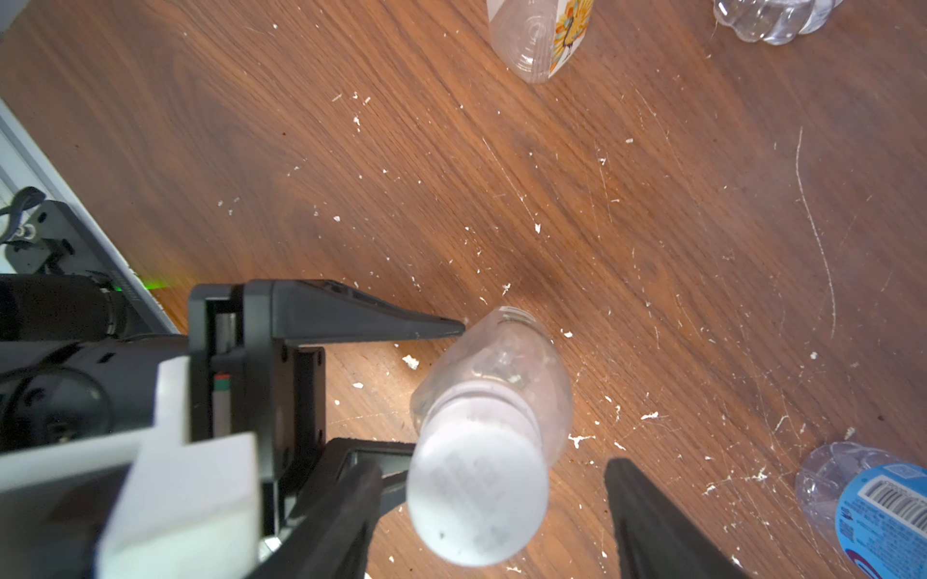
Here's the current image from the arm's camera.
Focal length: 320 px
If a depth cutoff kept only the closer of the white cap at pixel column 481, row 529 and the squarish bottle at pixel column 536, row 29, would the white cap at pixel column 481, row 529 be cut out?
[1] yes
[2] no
2
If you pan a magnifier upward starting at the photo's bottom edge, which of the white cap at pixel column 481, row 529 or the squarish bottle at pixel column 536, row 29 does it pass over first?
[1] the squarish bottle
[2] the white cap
2
